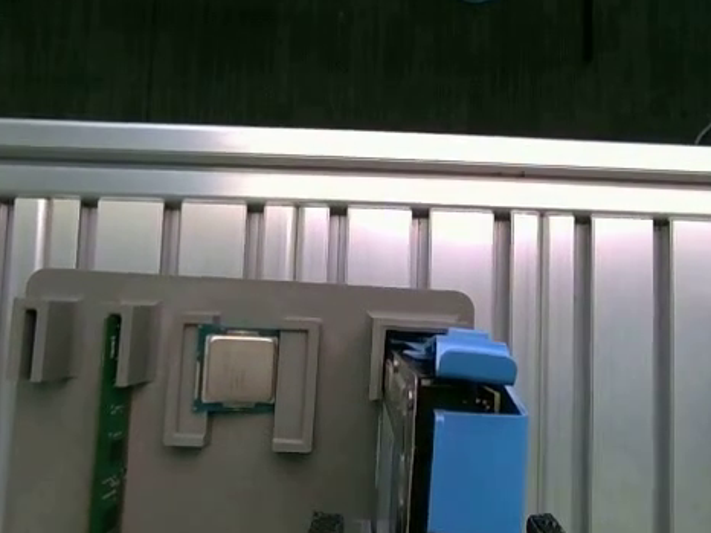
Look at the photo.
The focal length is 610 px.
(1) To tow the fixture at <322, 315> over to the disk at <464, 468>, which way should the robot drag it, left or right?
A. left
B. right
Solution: B
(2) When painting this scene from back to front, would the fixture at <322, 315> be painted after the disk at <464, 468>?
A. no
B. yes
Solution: A
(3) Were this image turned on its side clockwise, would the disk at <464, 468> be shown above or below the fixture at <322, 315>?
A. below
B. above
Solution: A
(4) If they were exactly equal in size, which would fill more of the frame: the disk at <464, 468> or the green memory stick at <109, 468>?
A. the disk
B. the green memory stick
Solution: A
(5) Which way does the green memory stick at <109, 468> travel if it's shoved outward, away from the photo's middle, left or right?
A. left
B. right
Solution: A
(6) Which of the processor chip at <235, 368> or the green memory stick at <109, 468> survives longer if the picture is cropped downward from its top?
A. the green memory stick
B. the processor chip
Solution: A
